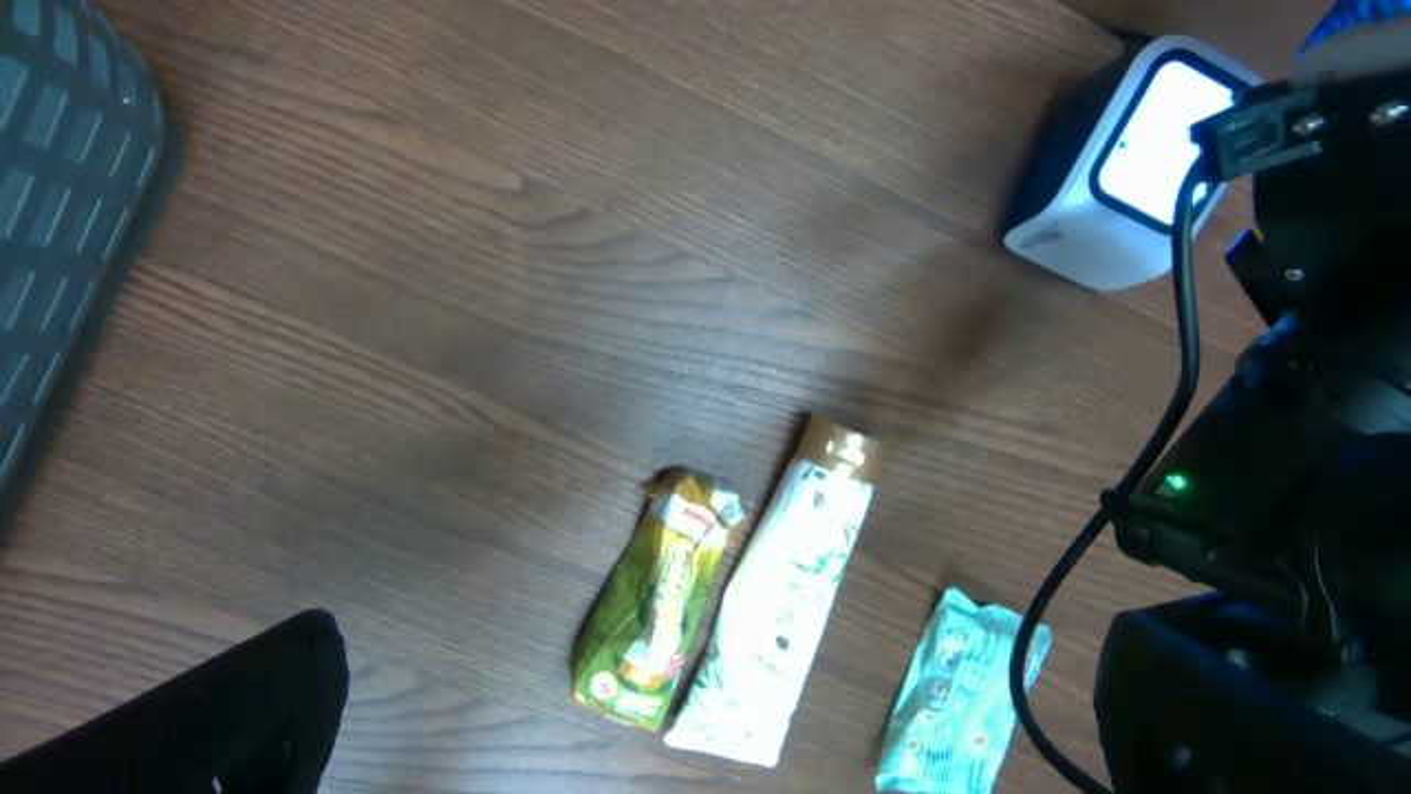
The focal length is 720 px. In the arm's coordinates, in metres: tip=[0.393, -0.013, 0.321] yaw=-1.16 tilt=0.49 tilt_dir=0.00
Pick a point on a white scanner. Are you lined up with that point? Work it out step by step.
White scanner: pixel (1129, 151)
Where the gripper would land: (589, 448)
Gap right in the picture ≈ 0.288 m
Gap up in the picture ≈ 0.169 m
Picture right, in the arm's axes = (cos(yaw), sin(yaw)) = (cos(-1.16), sin(-1.16)) = (0.399, -0.917)
Picture up, in the arm's axes = (-sin(yaw), cos(yaw)) = (0.917, 0.399)
Move = gap right × picture right + gap up × picture up = 0.288 × (0.399, -0.917) + 0.169 × (0.917, 0.399) = (0.270, -0.197) m
Target = tip + move = (0.393, -0.013) + (0.270, -0.197) = (0.663, -0.210) m
Length of the move = √(0.270² + (-0.197)²) = 0.334 m
Lined up (within 0.02 m)? 0.334 ≥ 0.02, so no
